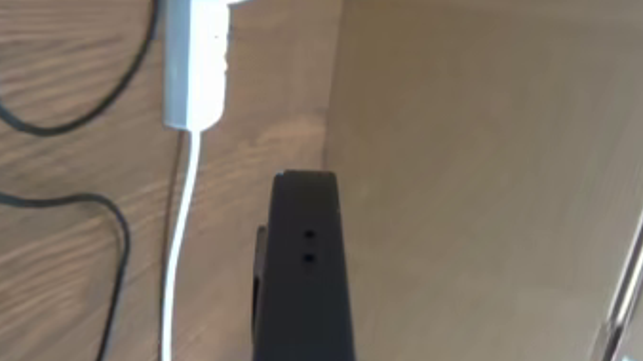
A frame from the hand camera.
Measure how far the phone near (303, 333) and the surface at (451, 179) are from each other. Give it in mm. 809 mm
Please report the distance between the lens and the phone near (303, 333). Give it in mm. That's 83 mm.
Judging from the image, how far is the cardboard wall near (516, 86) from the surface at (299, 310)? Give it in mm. About 782 mm apart.
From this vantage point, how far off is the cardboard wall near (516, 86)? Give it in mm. I'd say 815 mm.
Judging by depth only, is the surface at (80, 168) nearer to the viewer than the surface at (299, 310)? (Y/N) N.
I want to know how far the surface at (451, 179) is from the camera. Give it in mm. Its depth is about 871 mm.
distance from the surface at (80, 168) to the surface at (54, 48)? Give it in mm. Approximately 83 mm.
